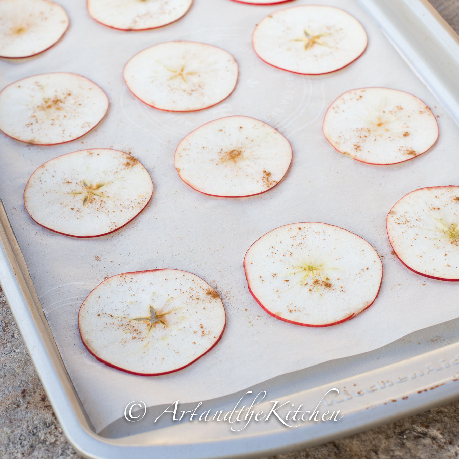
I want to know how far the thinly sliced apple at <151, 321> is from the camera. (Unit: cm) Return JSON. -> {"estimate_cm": 33.6}
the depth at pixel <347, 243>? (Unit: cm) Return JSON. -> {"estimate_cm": 35.8}
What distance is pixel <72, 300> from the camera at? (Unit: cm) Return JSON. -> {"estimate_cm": 34.5}
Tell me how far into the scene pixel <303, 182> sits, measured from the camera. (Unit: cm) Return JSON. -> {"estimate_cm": 38.5}
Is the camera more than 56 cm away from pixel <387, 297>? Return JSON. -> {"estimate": false}
